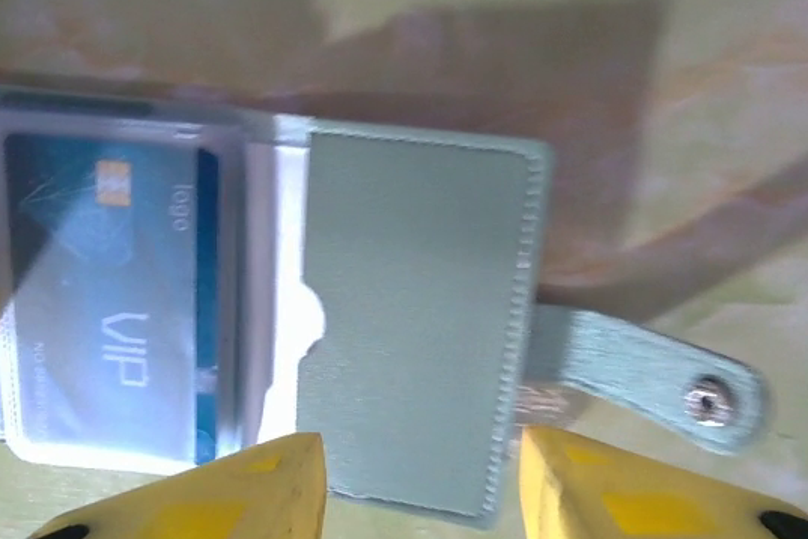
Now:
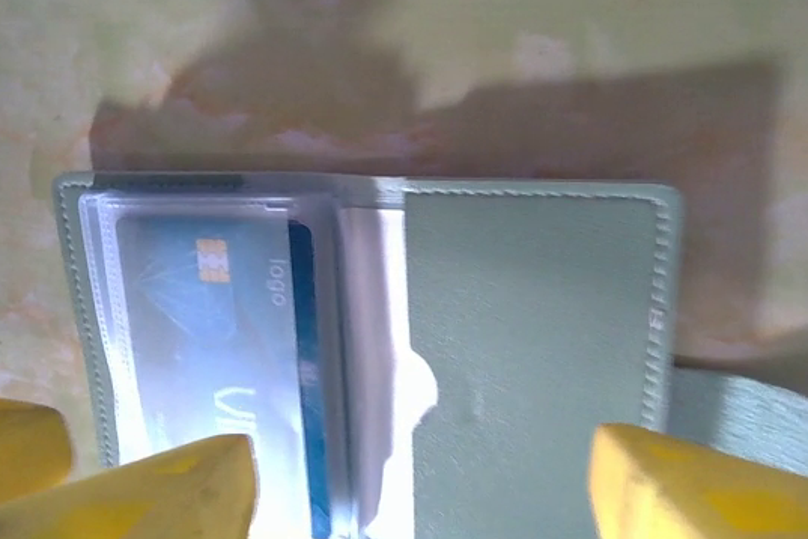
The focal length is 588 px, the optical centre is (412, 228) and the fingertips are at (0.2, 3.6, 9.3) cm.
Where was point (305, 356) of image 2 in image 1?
[204, 284]
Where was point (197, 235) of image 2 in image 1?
[98, 157]
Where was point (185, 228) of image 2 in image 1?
[85, 149]
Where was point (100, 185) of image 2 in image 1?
out of view
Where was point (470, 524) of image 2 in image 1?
[347, 450]
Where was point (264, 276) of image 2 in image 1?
[167, 201]
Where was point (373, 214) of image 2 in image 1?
[276, 150]
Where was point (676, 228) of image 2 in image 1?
[544, 181]
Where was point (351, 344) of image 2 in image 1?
[245, 273]
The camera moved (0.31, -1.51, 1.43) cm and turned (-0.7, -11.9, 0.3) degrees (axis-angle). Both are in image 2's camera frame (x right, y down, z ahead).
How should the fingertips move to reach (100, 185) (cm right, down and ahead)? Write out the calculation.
Match in image 1: out of view, so can't triangulate
Depth: about 15.6 cm
Right of the camera = (x - centre x) * depth / focal length = (100 - 412) * 15.6 / 588 = -8.3 cm
Down from the camera = (y - centre y) * depth / focal length = (185 - 228) * 15.6 / 588 = -1.1 cm
Offset = (right, down, depth) - fingertips = (-8.3, -1.1, 15.6) - (0.2, 3.6, 9.3) = (-8.5, -4.7, 6.3) cm
Is that point where the fingertips would close? no
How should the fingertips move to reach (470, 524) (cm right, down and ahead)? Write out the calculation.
Match in image 1: (347, 450)
Lens distortion: small
Corrected for the turn = (347, 450) rotated by (0.7, 11.9, -0.3) degrees = (471, 442)
Disparity in y = 442 - 524 = -82 px
Pixels from centre = 442 - 228 = 214 px
Depth = (focal length * move down - pixels from centre * move ahead) / disparity = (588 * (-1.51) - 214 * 1.43) / (-82) = (-887.88 - 306.02) / (-82) = -1193.9 / (-82) = 14.6 cm
Right of the camera = (x - centre x) * depth / focal length = (470 - 412) * 14.6 / 588 = 1.4 cm
Down from the camera = (y - centre y) * depth / focal length = (524 - 228) * 14.6 / 588 = 7.3 cm
Offset = (right, down, depth) - fingertips = (1.4, 7.3, 14.6) - (0.2, 3.6, 9.3) = (1.2, 3.7, 5.3) cm
Is that point where the fingertips would close? no
